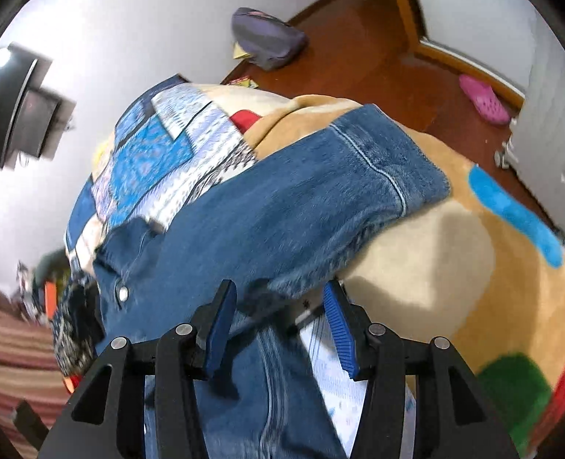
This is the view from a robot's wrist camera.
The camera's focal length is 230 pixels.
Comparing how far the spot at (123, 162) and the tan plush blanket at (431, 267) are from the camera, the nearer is the tan plush blanket at (431, 267).
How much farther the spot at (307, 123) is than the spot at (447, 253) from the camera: 9.9cm.
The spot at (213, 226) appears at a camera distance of 16.7cm.
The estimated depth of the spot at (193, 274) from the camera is 16.3cm.
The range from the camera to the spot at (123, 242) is 28.5cm.
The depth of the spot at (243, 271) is 14.4cm.
